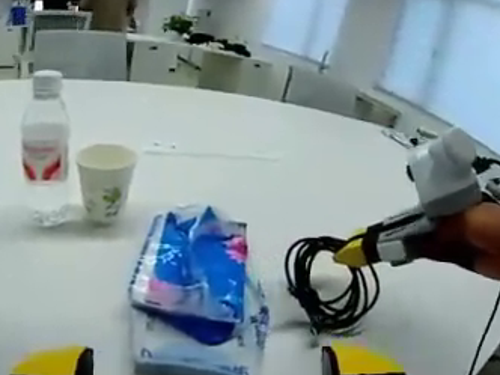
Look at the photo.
Operator: What sign is the paper cup's horizontal offset from centre if rightward counts as positive, positive or negative?
A) negative
B) positive
Robot: A
Operator: Would a robot that believes the paler flat packet @ (196, 357) is further left than the paper cup in this view be mistaken?
A) yes
B) no
Robot: A
Operator: Turn the image a quarter turn counterclockwise. Which of the paler flat packet @ (196, 357) or the paper cup would then be further left?
A) the paper cup
B) the paler flat packet
Robot: A
Operator: Treating the picture as a map oriented with south at the top, which is further south: the paler flat packet @ (196, 357) or the paper cup?
A) the paler flat packet
B) the paper cup
Robot: B
